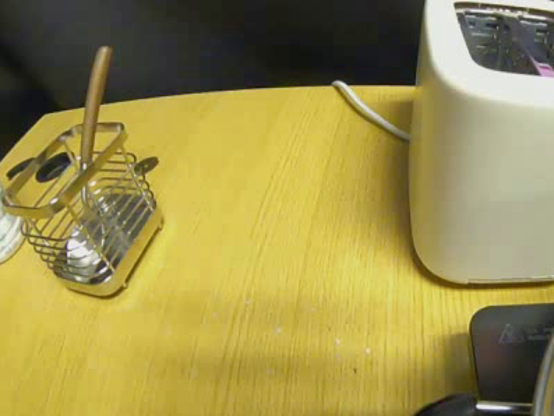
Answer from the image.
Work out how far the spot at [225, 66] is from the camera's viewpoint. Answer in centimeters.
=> 64.6 cm
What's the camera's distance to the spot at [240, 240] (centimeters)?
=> 36.5 cm
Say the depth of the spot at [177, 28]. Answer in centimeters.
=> 60.7 cm
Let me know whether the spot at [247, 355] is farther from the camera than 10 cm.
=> yes
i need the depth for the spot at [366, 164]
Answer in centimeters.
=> 41.0 cm
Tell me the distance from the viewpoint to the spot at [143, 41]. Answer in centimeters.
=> 62.2 cm
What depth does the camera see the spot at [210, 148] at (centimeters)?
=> 47.9 cm
